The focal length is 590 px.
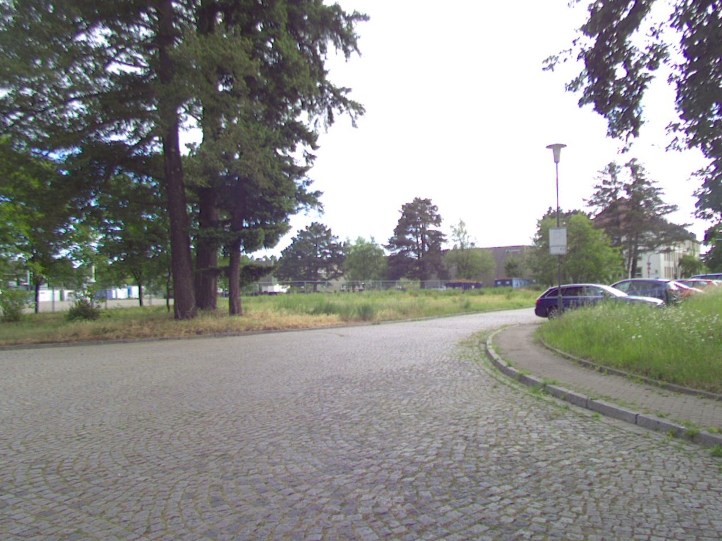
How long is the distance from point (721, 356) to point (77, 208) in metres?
21.5

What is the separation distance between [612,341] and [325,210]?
70.4 feet

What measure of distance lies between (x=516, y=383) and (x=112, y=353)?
11.0 m

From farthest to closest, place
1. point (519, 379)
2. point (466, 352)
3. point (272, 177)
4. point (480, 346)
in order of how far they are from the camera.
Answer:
point (272, 177)
point (480, 346)
point (466, 352)
point (519, 379)

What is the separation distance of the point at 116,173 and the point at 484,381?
17.9 meters

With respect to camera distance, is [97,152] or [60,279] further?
[60,279]

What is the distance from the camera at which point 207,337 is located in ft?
66.5

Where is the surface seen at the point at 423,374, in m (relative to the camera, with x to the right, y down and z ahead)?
(1.14, 1.86, 10.64)

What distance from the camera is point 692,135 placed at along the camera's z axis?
7.31 metres

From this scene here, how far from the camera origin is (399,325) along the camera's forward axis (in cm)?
2613

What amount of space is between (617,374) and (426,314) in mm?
19903

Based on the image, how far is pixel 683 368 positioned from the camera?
330 inches

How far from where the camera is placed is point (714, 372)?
799 centimetres

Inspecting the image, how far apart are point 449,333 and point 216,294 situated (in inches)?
415

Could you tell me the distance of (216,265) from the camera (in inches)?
990

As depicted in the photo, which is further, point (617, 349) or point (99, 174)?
point (99, 174)

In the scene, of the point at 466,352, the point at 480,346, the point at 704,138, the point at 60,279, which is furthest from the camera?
the point at 60,279

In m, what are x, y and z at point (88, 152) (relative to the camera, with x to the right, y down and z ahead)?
(-9.20, -3.89, 20.23)

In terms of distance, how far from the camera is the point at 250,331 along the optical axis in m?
21.3

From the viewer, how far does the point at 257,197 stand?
22416 mm

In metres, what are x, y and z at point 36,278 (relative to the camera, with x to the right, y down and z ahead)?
(-19.92, 0.51, 36.80)

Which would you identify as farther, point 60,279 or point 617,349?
point 60,279

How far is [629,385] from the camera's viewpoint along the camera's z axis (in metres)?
8.52
